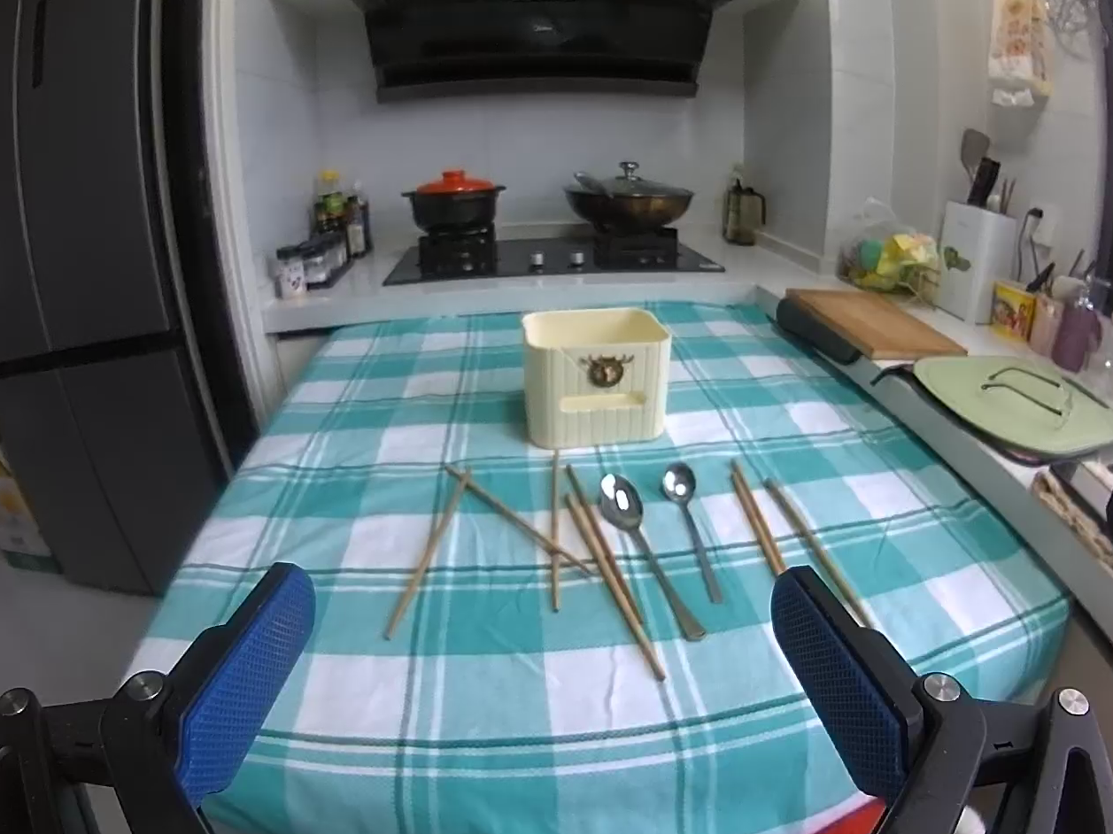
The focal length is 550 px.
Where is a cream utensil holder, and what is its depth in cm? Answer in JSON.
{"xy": [596, 368], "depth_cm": 58.1}
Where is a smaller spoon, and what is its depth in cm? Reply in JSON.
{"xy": [621, 505], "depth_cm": 50.5}
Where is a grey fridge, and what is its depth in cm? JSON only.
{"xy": [89, 428], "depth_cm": 100.5}
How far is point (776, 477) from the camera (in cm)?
55.8
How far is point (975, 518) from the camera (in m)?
0.450
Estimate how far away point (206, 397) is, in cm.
100.1
